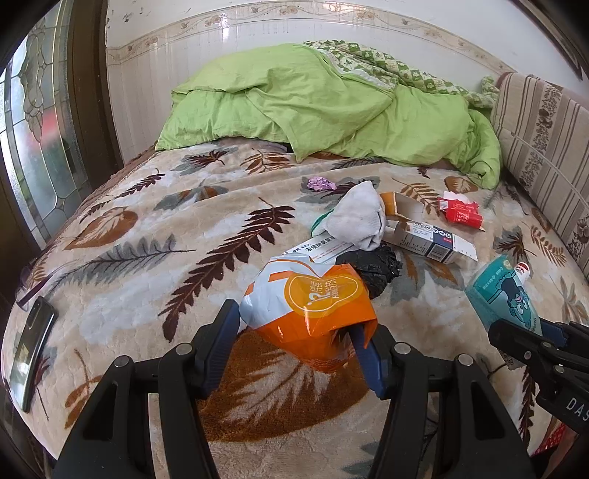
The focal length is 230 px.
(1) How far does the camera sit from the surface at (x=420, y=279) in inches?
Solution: ~8.9 in
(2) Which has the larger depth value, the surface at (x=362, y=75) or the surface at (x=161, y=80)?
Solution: The surface at (x=161, y=80)
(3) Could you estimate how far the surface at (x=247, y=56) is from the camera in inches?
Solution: ~18.8 in
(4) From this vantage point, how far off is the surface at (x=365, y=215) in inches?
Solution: ~7.9 in
